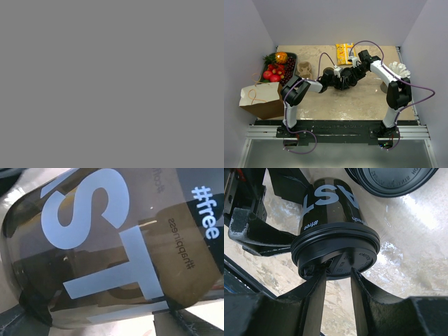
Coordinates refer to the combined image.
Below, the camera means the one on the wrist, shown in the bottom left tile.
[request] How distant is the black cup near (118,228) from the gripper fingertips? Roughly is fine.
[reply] About 8 cm.
